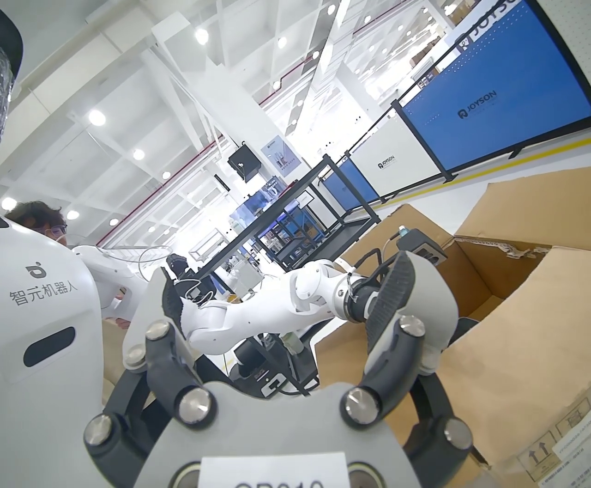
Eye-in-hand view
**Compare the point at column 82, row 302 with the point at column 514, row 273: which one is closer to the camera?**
The point at column 82, row 302

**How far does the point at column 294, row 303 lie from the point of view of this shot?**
Around 1.3 ft

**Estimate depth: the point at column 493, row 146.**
Around 6.5 ft

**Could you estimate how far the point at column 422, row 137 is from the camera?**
Around 8.2 ft

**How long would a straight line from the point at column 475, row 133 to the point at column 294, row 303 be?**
Around 9.1 ft

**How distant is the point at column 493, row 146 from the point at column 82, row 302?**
Around 10.1 ft

